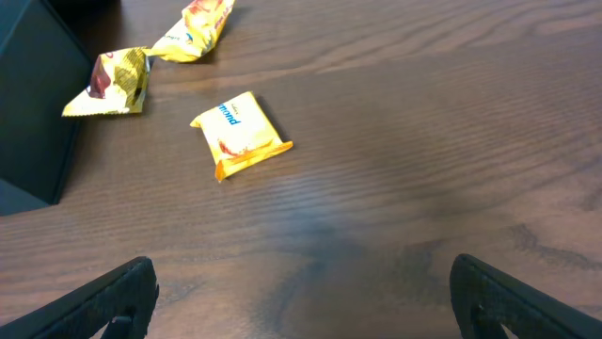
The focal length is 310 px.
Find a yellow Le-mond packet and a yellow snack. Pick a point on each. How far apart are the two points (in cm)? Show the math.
Yellow Le-mond packet: pixel (241, 135), depth ≈ 23.0 cm
Yellow snack: pixel (114, 94), depth ≈ 26.0 cm
Offset in the image plane ≈ 12.1 cm
Depth offset = 26.0 − 23.0 = 3.0 cm
Straight-line distance = √(offset in the image plane² + depth offset²) = √(12.1² + 3.0²) = 12.5 cm
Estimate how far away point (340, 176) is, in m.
0.230
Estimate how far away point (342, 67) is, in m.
0.298
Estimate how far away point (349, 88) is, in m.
0.280
